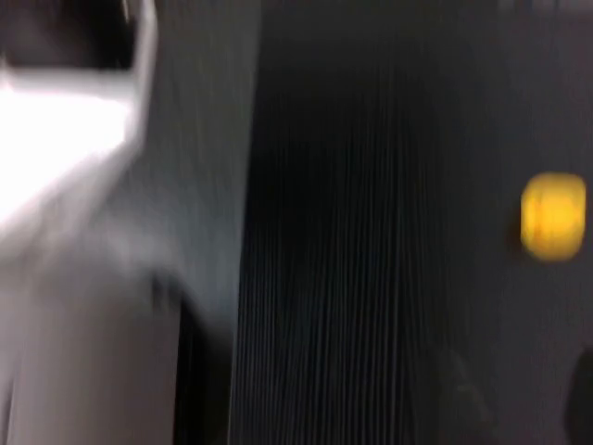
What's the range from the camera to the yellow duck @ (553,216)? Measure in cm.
47

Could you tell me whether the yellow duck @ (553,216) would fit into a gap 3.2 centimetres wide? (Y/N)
N

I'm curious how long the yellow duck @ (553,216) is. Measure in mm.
77

